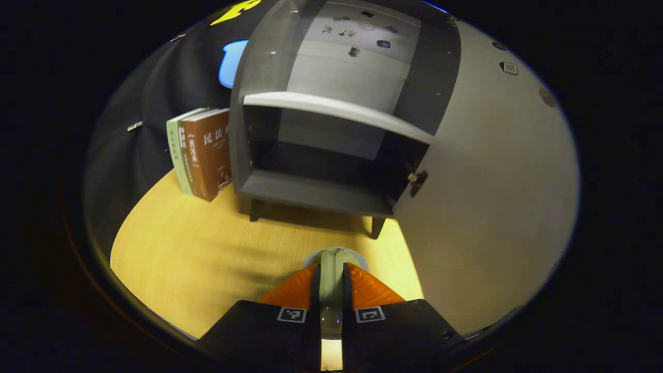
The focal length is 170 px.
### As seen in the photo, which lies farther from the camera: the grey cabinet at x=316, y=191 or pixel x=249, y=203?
pixel x=249, y=203

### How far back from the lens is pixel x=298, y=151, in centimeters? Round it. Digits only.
49

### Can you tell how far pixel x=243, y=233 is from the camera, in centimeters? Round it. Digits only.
34

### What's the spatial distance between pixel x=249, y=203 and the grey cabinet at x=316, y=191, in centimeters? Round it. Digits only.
22

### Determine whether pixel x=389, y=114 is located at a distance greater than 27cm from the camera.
Yes.

